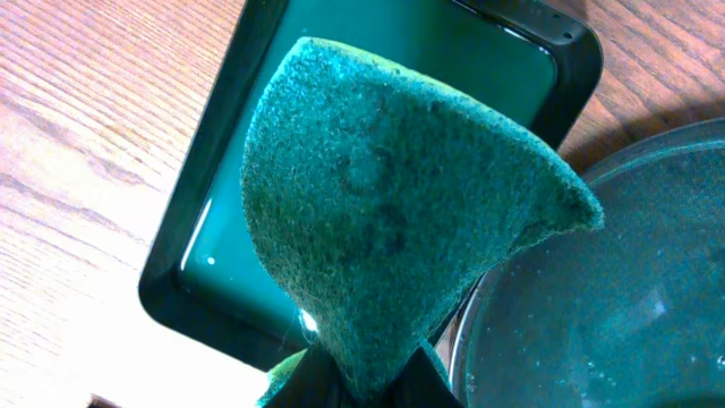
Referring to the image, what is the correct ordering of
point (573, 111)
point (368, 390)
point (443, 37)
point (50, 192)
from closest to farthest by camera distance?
1. point (368, 390)
2. point (573, 111)
3. point (443, 37)
4. point (50, 192)

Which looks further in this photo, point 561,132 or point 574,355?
point 574,355

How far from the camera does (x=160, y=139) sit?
25.2 centimetres

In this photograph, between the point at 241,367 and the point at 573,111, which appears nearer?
the point at 573,111

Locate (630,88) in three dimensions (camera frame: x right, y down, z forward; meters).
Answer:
(0.170, -0.074, 0.234)

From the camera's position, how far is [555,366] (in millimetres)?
269

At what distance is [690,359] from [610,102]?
0.195 metres

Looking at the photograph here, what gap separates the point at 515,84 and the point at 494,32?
3.5 centimetres

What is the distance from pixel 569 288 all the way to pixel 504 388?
0.291ft

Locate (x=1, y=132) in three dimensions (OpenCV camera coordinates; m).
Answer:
(-0.254, -0.051, 0.255)

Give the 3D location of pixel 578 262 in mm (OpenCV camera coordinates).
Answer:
(146, 40, 251)

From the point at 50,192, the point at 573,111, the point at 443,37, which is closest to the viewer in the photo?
the point at 573,111

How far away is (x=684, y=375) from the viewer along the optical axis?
10.44 inches

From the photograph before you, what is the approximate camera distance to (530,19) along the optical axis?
0.670 ft

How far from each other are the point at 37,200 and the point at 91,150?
5.8 cm

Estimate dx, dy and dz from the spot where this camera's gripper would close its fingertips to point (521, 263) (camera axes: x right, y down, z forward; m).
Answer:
(0.108, 0.006, 0.155)

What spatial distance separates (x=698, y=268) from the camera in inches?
9.84

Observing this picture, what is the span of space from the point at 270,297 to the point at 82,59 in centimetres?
20.5

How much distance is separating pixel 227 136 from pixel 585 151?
237 mm

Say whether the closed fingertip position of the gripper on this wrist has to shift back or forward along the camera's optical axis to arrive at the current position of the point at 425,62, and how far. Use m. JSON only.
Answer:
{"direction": "forward", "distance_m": 0.138}

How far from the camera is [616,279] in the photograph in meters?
0.254

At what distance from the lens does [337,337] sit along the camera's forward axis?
6.8cm

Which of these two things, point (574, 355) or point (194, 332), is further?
point (574, 355)

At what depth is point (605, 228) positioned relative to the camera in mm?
246

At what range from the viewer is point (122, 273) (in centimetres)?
27.3

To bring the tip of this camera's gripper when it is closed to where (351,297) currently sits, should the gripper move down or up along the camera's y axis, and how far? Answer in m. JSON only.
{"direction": "up", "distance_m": 0.017}

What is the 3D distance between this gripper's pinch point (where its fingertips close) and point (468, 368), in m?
0.207
